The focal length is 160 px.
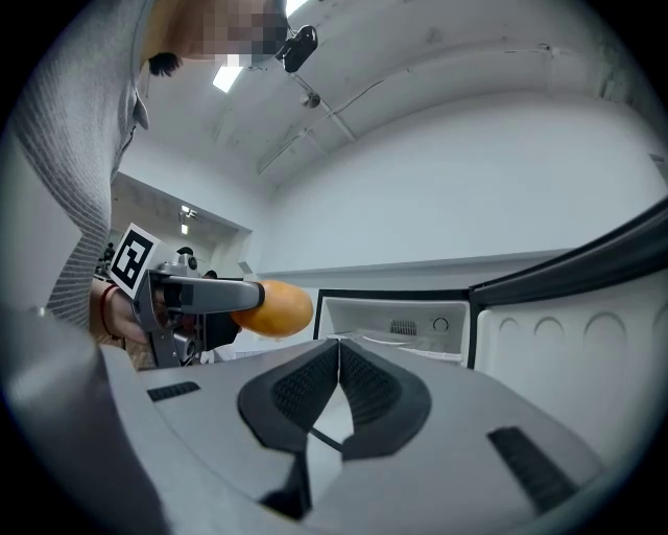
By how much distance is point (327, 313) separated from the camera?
1.560ft

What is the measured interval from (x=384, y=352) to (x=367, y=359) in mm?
14

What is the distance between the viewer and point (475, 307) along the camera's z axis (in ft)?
0.65

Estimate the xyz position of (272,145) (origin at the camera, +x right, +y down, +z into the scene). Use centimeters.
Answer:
(-101.5, -191.3, 211.7)

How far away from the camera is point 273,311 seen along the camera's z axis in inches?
5.29

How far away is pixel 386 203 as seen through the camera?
1.20 meters

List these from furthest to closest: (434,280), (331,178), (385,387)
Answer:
(331,178) → (434,280) → (385,387)

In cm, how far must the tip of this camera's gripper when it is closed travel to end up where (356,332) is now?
51.1

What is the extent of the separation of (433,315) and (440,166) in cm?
113.2

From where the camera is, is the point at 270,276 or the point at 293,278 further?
the point at 270,276

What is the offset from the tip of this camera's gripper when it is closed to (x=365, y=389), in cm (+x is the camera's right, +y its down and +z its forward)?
(2.4, 1.7, -3.3)

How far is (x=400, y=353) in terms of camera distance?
81 millimetres

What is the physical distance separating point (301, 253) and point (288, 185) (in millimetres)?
1576

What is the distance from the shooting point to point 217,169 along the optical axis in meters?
1.96

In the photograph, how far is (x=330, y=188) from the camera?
5.706 ft

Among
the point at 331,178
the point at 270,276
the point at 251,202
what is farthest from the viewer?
the point at 251,202

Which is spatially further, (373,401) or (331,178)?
(331,178)

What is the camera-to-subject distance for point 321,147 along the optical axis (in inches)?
76.89

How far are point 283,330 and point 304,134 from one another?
238.1 centimetres

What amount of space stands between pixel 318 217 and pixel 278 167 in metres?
1.60

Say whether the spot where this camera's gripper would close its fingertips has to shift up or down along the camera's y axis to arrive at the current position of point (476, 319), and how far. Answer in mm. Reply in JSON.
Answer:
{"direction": "down", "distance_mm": 34}

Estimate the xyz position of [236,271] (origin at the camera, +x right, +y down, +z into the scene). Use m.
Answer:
(-1.999, 0.156, 2.880)

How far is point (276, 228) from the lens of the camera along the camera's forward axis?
2.33 m

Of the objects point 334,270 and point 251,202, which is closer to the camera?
point 334,270

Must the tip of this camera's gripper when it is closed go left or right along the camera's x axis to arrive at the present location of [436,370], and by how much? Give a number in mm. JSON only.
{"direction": "right", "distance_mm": 56}

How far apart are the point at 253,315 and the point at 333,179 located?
194.8cm

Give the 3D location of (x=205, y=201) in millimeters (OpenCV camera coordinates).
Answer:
(-1887, -902, 1814)
